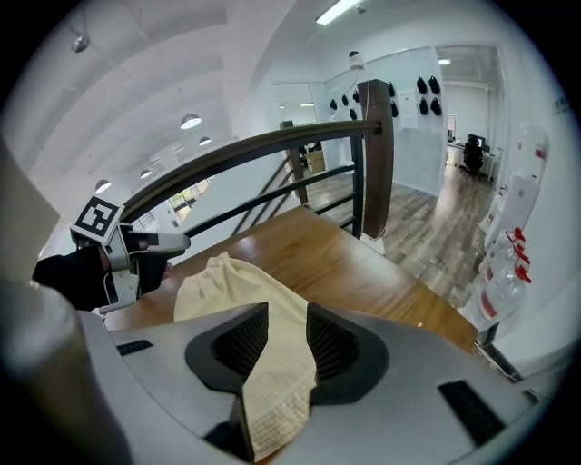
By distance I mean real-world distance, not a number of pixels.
how far apart the spot at pixel (363, 135) and the spot at pixel (181, 279)
Answer: 100.5cm
how far apart the spot at pixel (247, 284) and the spot at pixel (406, 172)
Answer: 298.0cm
is the spot at pixel (260, 110) closer than 90cm to the camera
(yes/no)
Answer: no
ok so the spot at pixel (247, 284) and the spot at pixel (389, 249), which one is further away from the camera in this shot
Answer: the spot at pixel (389, 249)
How far away from the viewer does the spot at pixel (363, 135) sit?
Answer: 57.3cm
distance camera the spot at pixel (406, 172)
Answer: 184.9cm
